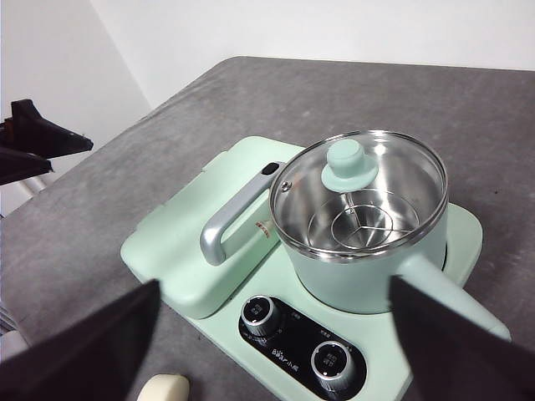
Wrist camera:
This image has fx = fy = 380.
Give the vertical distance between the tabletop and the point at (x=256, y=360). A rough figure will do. 55 millimetres.
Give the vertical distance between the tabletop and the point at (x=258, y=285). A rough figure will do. 54 millimetres.
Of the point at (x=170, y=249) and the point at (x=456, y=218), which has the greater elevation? The point at (x=170, y=249).
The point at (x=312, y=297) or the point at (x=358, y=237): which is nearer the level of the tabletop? The point at (x=312, y=297).
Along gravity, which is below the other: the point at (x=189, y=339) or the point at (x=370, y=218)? The point at (x=189, y=339).
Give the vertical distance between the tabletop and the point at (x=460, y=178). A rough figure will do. 0 millimetres.
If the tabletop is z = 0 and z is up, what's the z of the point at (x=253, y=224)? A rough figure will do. 93 millimetres.
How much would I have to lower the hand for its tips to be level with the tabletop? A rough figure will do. 272 millimetres.
